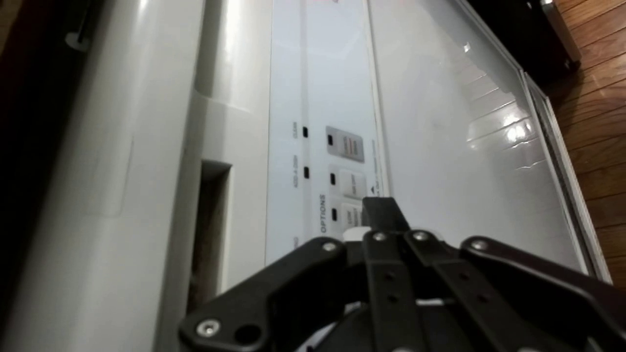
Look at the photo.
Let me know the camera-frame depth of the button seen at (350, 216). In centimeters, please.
17.4cm.

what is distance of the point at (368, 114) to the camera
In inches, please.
Roughly 8.4in from the viewpoint.

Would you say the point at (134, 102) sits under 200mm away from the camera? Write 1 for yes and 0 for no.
1

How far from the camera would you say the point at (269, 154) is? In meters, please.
The depth is 0.160m.

